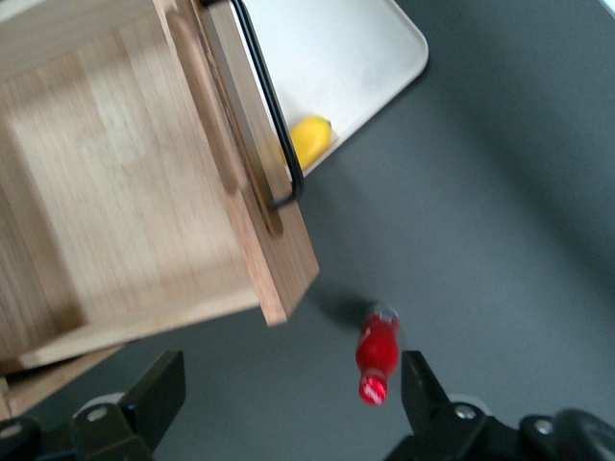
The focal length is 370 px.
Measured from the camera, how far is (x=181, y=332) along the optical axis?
24.93 inches

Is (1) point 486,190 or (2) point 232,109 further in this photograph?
(1) point 486,190

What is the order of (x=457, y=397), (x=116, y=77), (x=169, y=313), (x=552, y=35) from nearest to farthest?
(x=169, y=313), (x=116, y=77), (x=552, y=35), (x=457, y=397)

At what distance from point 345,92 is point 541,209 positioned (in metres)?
0.303

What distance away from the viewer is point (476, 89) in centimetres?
47.4

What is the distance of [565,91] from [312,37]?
32.9 centimetres

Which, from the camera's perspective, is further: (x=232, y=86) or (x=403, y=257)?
(x=403, y=257)

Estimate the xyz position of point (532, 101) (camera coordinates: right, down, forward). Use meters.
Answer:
(0.278, -0.163, 0.462)

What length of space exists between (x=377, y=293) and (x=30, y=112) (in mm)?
468

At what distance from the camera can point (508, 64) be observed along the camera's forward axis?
461mm

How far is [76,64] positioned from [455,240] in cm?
48.5

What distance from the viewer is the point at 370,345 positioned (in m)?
0.435

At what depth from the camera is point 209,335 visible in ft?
2.040

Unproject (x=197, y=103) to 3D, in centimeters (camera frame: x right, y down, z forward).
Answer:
(-7.2, -8.0, 23.2)

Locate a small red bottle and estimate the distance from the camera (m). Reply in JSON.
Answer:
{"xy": [377, 354], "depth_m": 0.420}

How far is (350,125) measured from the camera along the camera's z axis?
513 millimetres

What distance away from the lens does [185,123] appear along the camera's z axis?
33.6 centimetres

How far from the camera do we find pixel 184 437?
26.30 inches
